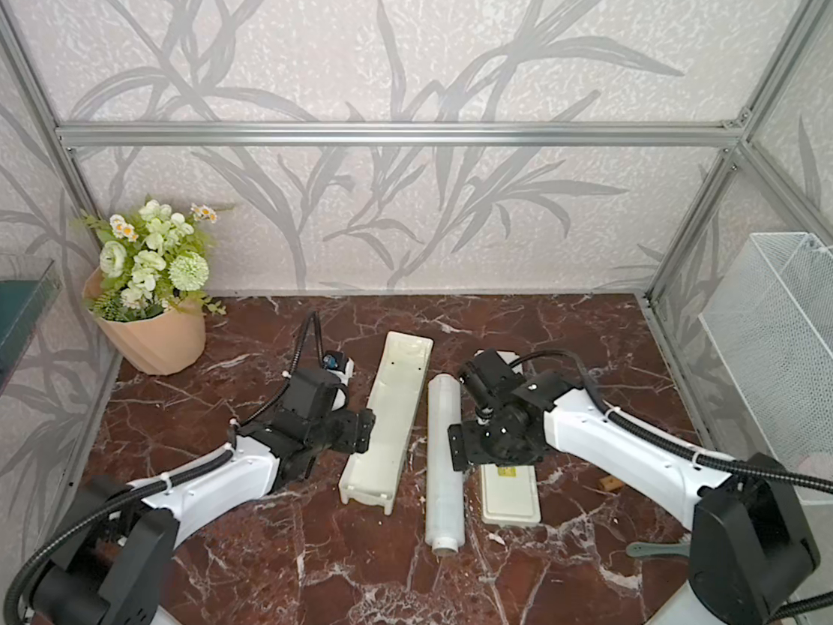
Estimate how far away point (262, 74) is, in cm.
90.5
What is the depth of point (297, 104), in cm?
94.1
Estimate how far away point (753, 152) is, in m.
0.94
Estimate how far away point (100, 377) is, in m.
1.15
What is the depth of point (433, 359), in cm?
111.3
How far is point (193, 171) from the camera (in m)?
1.04
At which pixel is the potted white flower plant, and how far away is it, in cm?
(146, 287), 88.5 cm
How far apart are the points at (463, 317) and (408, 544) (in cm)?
51.2
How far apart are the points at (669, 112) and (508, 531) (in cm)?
76.7
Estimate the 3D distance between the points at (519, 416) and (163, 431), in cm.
67.2
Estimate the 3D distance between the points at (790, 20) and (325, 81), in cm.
72.0
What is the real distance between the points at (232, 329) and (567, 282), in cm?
75.4
